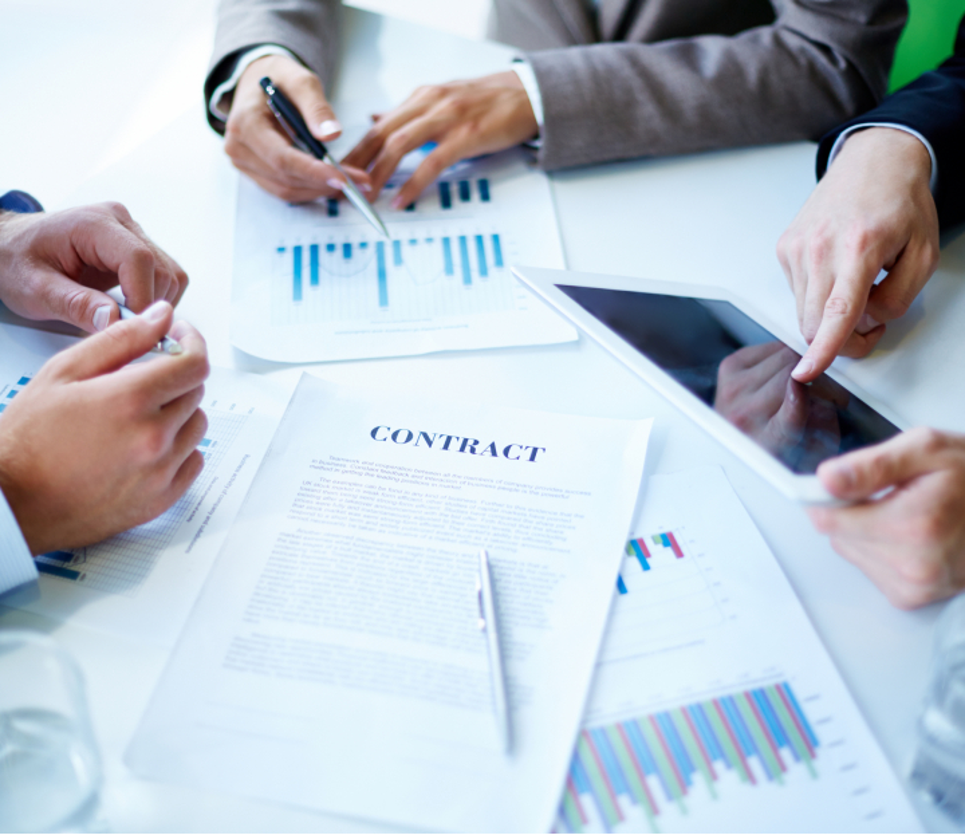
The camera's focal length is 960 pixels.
Tell me whether the black ballpoint pen at (315, 149) is closer to the camera than the point at (496, 670). -> no
I'm trying to tell which is farther from the camera, the white tablet or the white shirt cuff at (895, 127). -> The white shirt cuff is farther.
How much distance lies between the black ballpoint pen at (315, 149) and the white tablet at (723, 371), point to point? No need to be exact. -> It's about 34 cm.
Is it the silver pen at (492, 648) or the point at (215, 170) that's closer to the camera? -> It's the silver pen at (492, 648).
Estimate the distance between the camera and the point at (370, 420). No need to be exact. -> The depth is 55 cm.
Say how far the white shirt cuff at (895, 127) is from the silver pen at (492, 648). No need to be exact. -> That's roughly 46 cm.
Measure the straight-line distance from the point at (678, 434) to the point at (496, 670). No need to be exact. -> 19 cm or so.
I need the actual distance from the point at (215, 170) to the point at (370, 420), not the on-screen one. No need to be exact. -> It's about 29 cm.
